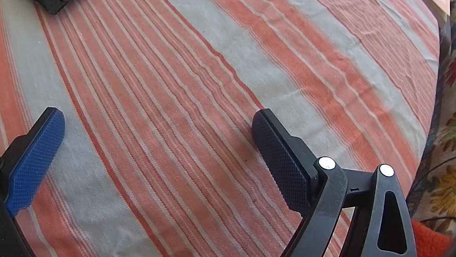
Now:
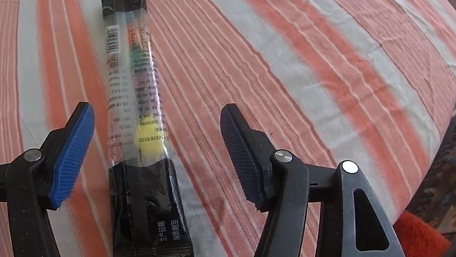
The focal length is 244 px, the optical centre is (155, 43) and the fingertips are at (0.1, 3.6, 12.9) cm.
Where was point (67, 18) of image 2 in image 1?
out of view
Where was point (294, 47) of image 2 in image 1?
[264, 45]
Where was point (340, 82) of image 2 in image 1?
[322, 87]
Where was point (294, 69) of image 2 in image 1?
[267, 74]
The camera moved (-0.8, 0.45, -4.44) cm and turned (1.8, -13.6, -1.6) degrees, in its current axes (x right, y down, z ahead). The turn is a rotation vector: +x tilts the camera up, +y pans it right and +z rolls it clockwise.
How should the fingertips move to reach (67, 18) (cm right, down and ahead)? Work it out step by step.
Match in image 1: out of view, so can't triangulate
Depth by eye ~ 23.5 cm
Right of the camera ~ -8.8 cm
Down from the camera ~ -2.5 cm
From the fingertips = (right, down, depth) - fingertips = (-8.8, -2.5, 23.5) - (0.1, 3.6, 12.9) = (-8.9, -6.1, 10.6) cm
Would closing now pinch that exact spot? no
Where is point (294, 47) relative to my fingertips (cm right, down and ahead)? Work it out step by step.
Match in image 1: (264, 45)
Lens distortion: too large to triangulate
Depth by eye ~ 16.4 cm
Right of the camera ~ 10.6 cm
Down from the camera ~ 0.3 cm
From the fingertips = (right, down, depth) - fingertips = (10.6, 0.3, 16.4) - (0.1, 3.6, 12.9) = (10.5, -3.3, 3.5) cm
Would closing now pinch that exact spot? no
